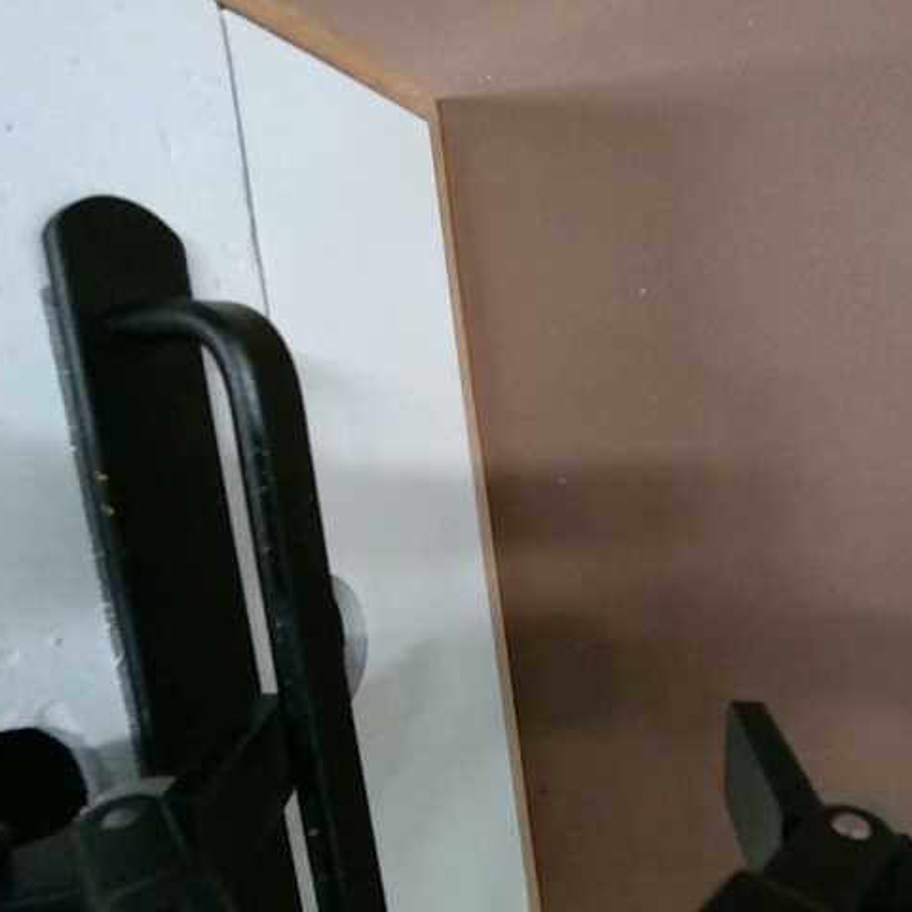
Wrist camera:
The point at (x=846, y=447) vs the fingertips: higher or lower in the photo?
Higher

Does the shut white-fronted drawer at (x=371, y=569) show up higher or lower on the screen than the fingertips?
Higher

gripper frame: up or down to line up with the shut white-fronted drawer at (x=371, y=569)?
Up

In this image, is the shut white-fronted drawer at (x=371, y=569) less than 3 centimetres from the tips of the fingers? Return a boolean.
False

